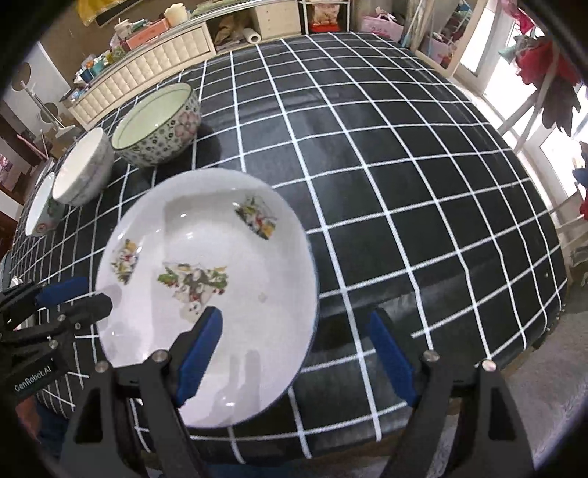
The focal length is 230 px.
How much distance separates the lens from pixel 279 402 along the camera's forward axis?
12.4 centimetres

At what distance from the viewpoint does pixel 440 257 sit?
14.5cm

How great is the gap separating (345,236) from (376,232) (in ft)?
0.077

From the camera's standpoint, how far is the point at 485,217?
0.491ft

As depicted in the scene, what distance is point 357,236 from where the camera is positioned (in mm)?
157

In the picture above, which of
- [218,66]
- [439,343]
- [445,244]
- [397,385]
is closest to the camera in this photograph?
[397,385]

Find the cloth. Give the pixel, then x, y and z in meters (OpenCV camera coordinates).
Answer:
(404, 184), at (0.092, -0.054, 0.167)

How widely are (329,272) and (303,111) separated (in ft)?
0.558

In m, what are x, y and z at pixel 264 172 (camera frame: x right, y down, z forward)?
(-0.026, -0.065, 0.183)

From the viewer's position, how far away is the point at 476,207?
153 mm

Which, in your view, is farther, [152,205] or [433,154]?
[433,154]

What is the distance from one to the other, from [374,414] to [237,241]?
15.6 cm

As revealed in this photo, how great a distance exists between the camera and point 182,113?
156 millimetres

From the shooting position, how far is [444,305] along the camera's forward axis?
133 mm

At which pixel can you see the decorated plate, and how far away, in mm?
(206, 294), 148 mm

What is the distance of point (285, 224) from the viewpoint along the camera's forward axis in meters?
0.131

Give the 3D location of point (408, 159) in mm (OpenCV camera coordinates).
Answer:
(103, -82, 175)

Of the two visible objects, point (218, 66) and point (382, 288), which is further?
point (218, 66)

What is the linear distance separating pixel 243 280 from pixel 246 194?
0.058 metres
